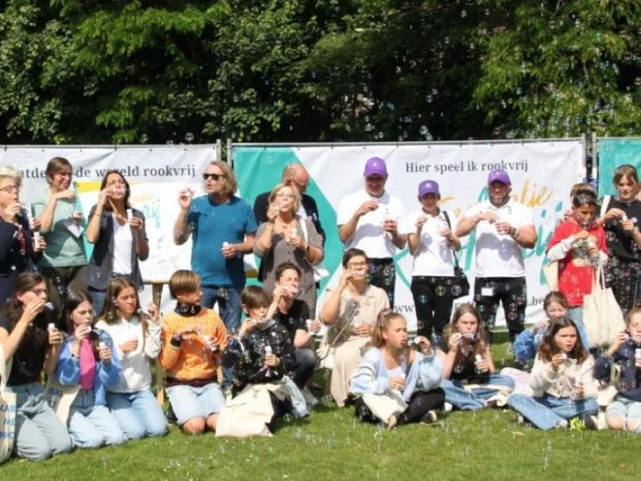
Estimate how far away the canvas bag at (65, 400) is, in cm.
654.1
